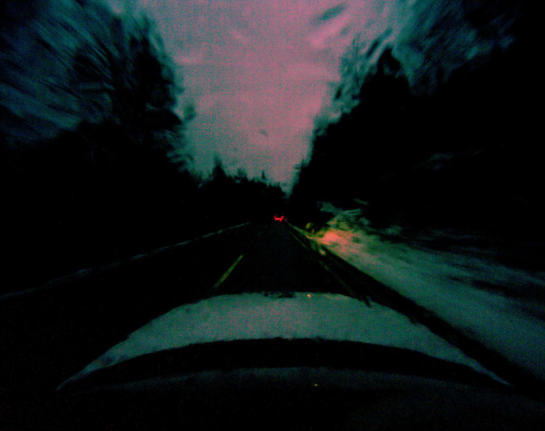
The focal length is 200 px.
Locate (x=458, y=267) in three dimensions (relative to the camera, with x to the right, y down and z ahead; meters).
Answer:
(4.04, 1.16, 4.53)

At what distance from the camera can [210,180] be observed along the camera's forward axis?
48237 mm

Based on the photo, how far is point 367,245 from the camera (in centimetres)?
883

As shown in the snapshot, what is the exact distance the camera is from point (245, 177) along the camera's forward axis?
6125 centimetres

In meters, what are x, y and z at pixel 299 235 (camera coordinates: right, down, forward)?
(1.92, 1.72, 16.57)

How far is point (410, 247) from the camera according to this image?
6.50 m

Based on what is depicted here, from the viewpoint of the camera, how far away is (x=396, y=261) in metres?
6.13

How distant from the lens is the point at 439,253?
5313 mm

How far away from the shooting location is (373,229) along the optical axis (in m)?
10.2

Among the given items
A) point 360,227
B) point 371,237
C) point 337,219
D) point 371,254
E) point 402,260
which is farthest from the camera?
point 337,219

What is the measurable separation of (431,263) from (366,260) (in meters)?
2.04

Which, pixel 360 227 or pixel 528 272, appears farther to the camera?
pixel 360 227

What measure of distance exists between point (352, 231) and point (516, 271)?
8464 millimetres

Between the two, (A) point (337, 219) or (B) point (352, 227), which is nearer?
(B) point (352, 227)

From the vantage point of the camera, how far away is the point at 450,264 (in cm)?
476

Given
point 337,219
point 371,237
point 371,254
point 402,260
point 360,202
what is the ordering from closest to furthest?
point 402,260, point 371,254, point 371,237, point 337,219, point 360,202

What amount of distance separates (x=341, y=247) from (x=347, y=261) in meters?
2.51

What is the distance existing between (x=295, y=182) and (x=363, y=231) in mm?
47006

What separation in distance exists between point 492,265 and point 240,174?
61.2m

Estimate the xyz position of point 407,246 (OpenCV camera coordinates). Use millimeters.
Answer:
(4313, 1035, 6717)

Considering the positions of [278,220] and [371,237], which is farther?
[278,220]

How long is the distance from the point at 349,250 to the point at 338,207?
13.2m

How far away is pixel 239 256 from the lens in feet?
26.0
